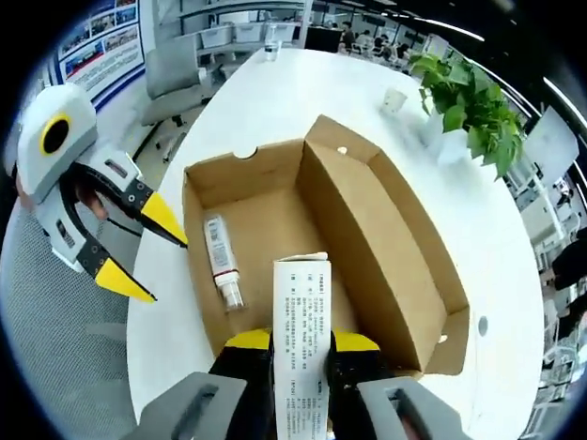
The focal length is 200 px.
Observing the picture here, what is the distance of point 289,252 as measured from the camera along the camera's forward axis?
0.820 ft

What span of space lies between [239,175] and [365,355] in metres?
0.232

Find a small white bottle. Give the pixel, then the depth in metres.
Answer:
[222,259], 0.210 metres

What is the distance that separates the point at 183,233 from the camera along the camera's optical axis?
0.138 m

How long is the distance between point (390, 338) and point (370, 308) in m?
0.040

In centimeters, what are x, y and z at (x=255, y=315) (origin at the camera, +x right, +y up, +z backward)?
(-4.4, -10.9, -20.6)

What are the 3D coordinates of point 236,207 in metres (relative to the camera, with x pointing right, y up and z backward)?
(-0.082, 0.018, -0.278)

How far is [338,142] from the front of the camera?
26.3cm

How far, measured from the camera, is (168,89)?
4.140 feet

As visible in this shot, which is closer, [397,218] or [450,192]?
[397,218]

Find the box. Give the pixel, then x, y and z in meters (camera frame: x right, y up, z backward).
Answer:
(404, 250), at (0.137, -0.035, -0.217)

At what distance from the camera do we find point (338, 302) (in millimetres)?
222

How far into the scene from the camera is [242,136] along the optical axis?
370 millimetres

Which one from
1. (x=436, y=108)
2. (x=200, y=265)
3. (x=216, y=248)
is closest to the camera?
(x=200, y=265)

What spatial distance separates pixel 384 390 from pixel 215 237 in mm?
221

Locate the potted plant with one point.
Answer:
(464, 104)

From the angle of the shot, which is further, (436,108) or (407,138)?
(407,138)

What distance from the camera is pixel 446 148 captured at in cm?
38.3

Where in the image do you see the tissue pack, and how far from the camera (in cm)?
(302, 343), 8.0 cm

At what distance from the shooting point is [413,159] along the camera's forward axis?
39.7 cm

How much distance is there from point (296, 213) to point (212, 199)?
0.390 feet
